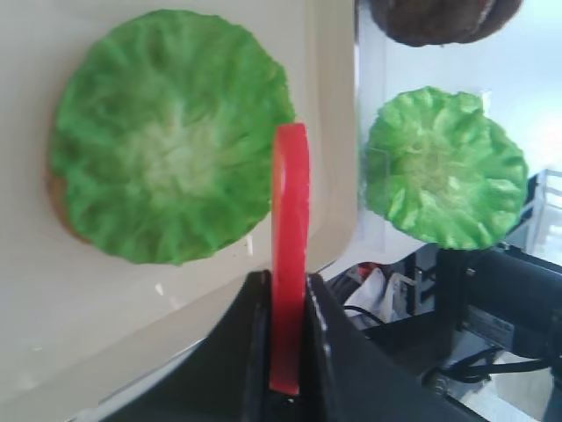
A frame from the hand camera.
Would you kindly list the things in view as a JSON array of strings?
["frilly green lettuce-like piece in a pale tray", "frilly green lettuce-like piece beside the tray", "pale tray", "red strip", "dark brown rounded object", "black gripper parts", "black cable"]
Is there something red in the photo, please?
Yes, there is.
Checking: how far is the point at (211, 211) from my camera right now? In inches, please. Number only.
9
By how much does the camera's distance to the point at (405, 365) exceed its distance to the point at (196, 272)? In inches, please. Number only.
8
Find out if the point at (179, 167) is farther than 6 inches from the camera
Yes.
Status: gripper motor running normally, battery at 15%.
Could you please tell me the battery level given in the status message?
The battery level is 15%.
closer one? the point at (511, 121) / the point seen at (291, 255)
point seen at (291, 255)
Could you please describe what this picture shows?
A close-up view from above shows two frilly green lettuce-like pieces, one in a pale tray and one beside it, with a red strip and dark gripper parts in front.
